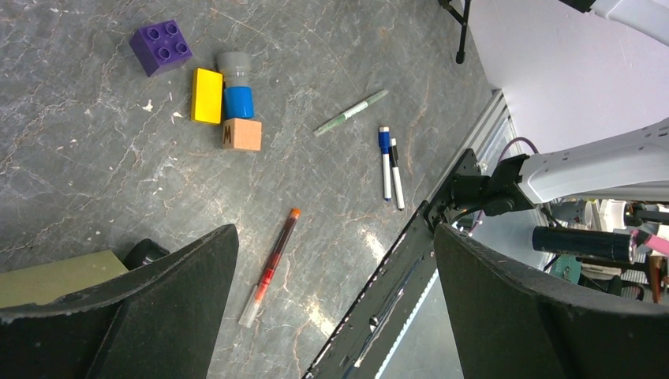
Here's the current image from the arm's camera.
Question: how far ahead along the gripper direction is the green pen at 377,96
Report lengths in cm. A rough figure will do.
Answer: 34 cm

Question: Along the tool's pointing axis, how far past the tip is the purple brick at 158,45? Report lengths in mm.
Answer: 190 mm

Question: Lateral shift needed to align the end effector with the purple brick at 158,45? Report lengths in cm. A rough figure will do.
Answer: 15 cm to the left

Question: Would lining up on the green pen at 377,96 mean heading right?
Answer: yep

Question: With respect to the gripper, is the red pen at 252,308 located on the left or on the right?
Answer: left

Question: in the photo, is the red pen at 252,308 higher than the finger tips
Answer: nope

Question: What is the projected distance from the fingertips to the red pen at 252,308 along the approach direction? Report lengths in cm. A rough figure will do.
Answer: 6 cm

